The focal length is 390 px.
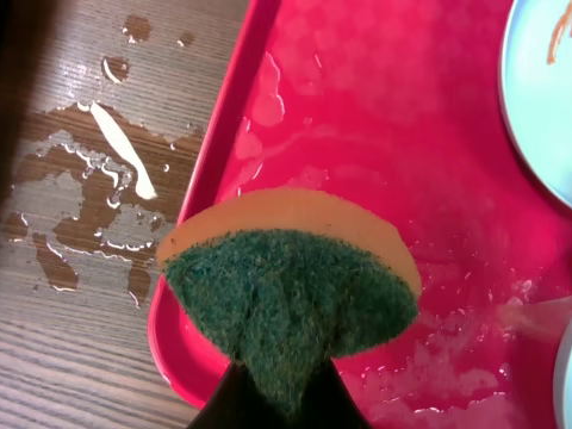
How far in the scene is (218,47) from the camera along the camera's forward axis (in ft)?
0.740

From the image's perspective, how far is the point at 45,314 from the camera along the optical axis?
8.87 inches

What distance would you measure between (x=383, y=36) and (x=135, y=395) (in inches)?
10.06

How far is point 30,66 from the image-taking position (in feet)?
0.735

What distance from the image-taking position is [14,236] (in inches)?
8.84

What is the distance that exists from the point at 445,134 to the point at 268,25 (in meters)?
0.120

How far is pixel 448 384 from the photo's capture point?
22.7 centimetres

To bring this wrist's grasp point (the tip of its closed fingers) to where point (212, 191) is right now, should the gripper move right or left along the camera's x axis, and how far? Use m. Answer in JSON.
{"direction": "left", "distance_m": 0.041}

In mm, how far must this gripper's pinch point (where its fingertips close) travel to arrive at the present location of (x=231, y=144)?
150

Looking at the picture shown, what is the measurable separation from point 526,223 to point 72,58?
0.283m

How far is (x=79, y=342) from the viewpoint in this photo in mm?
226

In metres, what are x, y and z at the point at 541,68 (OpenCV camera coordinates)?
(0.145, -0.083, 0.218)

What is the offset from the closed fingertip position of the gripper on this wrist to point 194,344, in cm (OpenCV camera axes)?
(-5.2, 4.2, 13.0)

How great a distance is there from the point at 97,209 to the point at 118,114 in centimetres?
5.6

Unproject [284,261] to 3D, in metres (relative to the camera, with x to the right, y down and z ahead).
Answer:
(0.000, 0.008, 0.066)

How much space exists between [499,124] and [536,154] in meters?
0.026

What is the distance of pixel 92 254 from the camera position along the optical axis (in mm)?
225

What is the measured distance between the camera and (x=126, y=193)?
0.225 meters

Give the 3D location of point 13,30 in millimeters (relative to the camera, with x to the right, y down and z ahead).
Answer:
(-159, -108, 224)

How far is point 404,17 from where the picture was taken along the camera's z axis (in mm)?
224

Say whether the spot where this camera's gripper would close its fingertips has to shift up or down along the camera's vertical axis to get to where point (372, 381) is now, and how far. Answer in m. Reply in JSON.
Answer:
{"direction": "down", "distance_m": 0.064}

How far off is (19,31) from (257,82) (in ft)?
0.470
